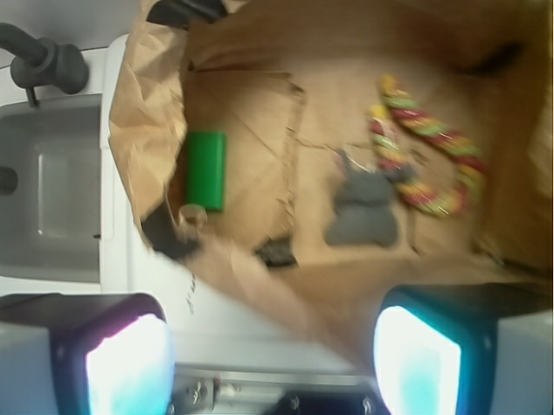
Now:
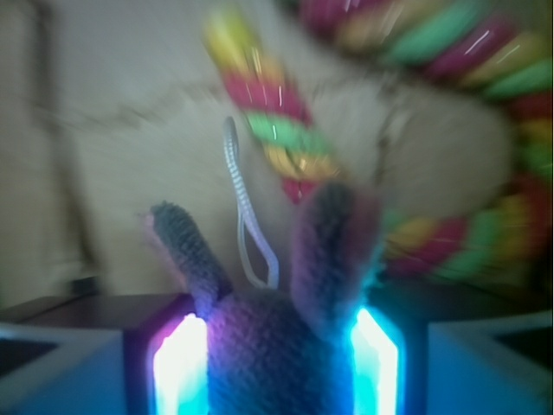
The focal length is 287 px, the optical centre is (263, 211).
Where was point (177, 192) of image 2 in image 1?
[338, 178]
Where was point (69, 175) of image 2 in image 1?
[294, 161]
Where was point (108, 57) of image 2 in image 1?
[324, 120]
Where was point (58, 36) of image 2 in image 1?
[305, 105]
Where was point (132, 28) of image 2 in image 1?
[337, 112]
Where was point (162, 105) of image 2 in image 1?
[341, 144]
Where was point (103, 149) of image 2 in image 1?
[312, 154]
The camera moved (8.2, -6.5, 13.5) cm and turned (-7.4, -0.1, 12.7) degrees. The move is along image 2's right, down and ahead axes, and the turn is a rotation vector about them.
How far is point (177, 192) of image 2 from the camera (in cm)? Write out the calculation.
Match in image 1: (338, 178)
Lens distortion: small
Without the rotation = (338, 178) rotated by (7.4, 0.1, -12.7) degrees = (327, 124)
Shift in x = 327 - 177 = 150 px
Pixels from centre = 327 - 263 = 64 px
Depth = (focal length · move right - pixels from centre · move ahead) / shift = (287 · 8.2 - 64 · 13.5) / 150 = (2353.4 - 864) / 150 = 1489.4 / 150 = 9.9 cm
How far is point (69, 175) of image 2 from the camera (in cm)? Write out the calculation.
Match in image 1: (294, 161)
Lens distortion: too large to triangulate
Estimated depth ≈ 9.9 cm
